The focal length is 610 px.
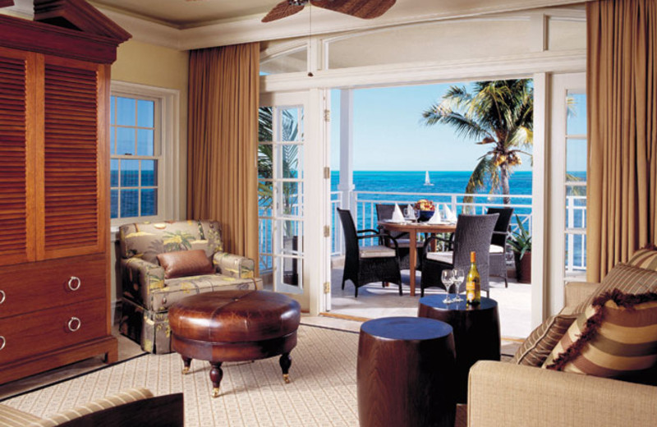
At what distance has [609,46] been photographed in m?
3.97

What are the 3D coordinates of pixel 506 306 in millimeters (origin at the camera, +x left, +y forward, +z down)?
(-1701, 5867, 892)

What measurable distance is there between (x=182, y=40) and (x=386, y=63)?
1.97m

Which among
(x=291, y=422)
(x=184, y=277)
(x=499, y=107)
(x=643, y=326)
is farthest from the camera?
(x=499, y=107)

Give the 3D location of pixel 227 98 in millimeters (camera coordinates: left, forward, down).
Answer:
(918, 5551, -1044)

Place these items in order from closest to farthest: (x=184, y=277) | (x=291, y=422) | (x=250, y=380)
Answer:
(x=291, y=422)
(x=250, y=380)
(x=184, y=277)

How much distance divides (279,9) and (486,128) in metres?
7.52

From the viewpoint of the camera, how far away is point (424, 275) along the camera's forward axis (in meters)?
6.11

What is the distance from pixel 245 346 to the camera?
349 cm

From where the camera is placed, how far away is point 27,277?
3584 millimetres

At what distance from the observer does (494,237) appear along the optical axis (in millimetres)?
6691

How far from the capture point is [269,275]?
5.76 m

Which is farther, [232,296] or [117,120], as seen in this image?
[117,120]

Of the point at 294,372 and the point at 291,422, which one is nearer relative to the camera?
the point at 291,422

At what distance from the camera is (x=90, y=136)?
3.94 m

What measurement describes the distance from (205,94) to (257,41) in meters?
0.72

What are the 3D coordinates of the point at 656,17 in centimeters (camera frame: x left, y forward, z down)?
(-204, 382, -122)

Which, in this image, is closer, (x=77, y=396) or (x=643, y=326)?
(x=643, y=326)

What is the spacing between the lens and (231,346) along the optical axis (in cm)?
348

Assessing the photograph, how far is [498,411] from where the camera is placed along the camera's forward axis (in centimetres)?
197

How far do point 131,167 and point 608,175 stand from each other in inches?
153

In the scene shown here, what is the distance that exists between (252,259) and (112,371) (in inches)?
66.5

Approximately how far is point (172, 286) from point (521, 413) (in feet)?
9.70
